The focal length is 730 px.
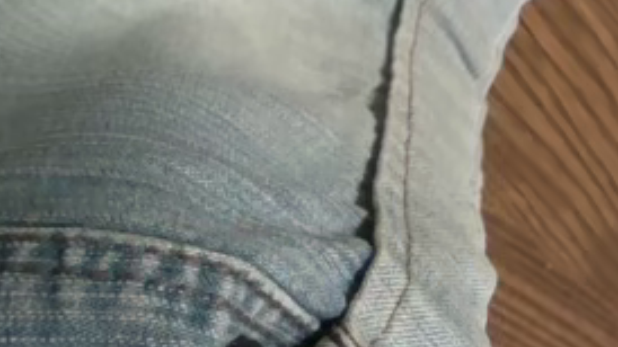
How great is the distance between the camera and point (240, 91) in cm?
17.8

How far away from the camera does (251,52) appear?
0.592 ft

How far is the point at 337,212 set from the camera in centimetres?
19.3

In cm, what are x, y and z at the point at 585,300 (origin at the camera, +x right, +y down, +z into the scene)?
(9.5, 4.4, 27.4)

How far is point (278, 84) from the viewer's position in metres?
0.185

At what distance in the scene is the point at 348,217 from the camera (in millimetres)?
195

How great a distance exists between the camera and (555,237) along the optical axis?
25.7 cm

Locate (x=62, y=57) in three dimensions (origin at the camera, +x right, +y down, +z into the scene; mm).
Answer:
(-55, -26, 155)

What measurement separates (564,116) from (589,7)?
35mm

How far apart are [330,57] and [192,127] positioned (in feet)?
0.151

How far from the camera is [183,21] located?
170mm

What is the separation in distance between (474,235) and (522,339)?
52 millimetres

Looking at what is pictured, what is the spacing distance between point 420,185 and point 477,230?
1.15 inches

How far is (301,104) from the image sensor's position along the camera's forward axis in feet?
0.619

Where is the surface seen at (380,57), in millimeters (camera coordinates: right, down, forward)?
(19, -32, 202)

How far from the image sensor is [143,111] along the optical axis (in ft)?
0.534

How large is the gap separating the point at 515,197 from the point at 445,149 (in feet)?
0.129

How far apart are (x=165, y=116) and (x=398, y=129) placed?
70 mm
